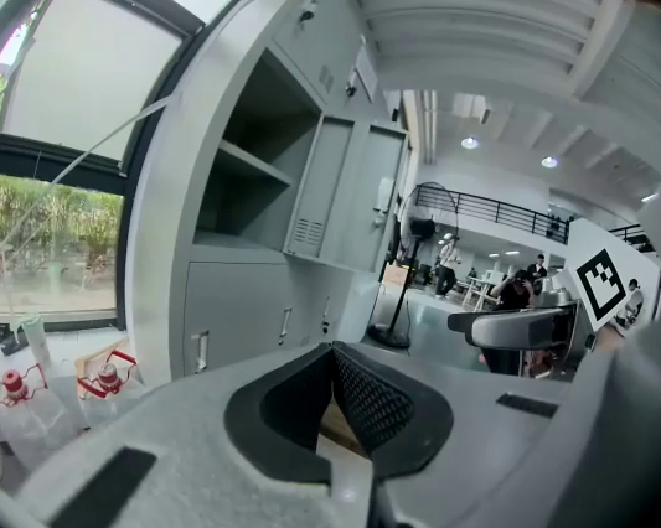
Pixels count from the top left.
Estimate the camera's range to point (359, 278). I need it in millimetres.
Roughly 1064 mm from the viewpoint.
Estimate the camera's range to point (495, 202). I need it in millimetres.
Roughly 4545 mm from the viewpoint.
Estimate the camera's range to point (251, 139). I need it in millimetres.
Roughly 598 mm from the viewpoint.
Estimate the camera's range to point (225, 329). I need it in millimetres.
Roughly 377 mm from the viewpoint.
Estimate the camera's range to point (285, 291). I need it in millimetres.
Roughly 541 mm from the viewpoint.
